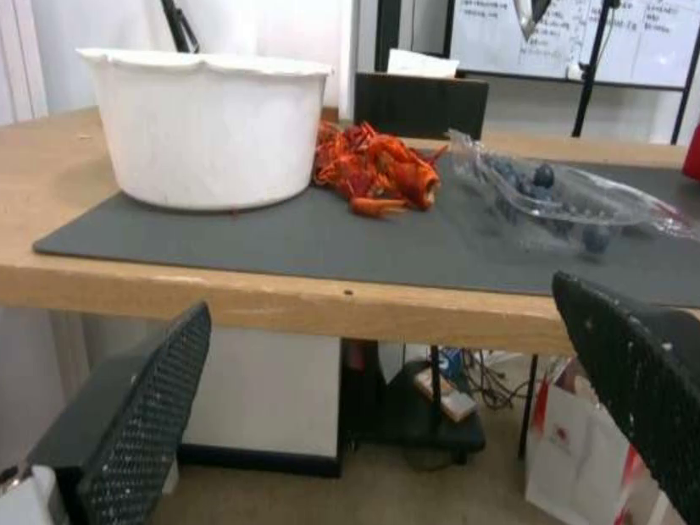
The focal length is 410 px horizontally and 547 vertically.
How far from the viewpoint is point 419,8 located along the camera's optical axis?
248.0 centimetres

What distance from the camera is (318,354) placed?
3.446 ft

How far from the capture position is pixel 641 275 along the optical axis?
300 millimetres

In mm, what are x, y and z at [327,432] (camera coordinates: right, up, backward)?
(-61, -348, -1121)

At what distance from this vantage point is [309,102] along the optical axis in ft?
1.18

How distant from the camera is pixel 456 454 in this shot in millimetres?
1262

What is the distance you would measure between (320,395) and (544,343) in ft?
2.91

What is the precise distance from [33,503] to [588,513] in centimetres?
126.4

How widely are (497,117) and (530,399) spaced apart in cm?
189.1

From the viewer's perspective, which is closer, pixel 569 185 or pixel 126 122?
pixel 126 122

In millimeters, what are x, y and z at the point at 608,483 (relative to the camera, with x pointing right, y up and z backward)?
(627, -402, -996)

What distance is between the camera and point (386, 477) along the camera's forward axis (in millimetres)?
1179

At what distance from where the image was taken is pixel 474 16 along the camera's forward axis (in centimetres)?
233.7

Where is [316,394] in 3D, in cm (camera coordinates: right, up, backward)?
(-8.9, -26.2, -108.7)

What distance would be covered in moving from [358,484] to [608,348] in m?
1.16

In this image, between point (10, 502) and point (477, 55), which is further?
point (477, 55)

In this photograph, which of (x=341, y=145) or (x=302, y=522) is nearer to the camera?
(x=341, y=145)

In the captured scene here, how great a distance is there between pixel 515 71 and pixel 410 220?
2.40 meters

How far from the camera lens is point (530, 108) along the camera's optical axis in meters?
2.77

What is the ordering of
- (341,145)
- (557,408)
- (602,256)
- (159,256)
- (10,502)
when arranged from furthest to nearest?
(557,408), (341,145), (602,256), (159,256), (10,502)

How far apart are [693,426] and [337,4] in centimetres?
81.6

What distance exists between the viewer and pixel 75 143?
1.728 feet

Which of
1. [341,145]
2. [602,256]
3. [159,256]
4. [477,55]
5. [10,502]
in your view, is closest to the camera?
[10,502]
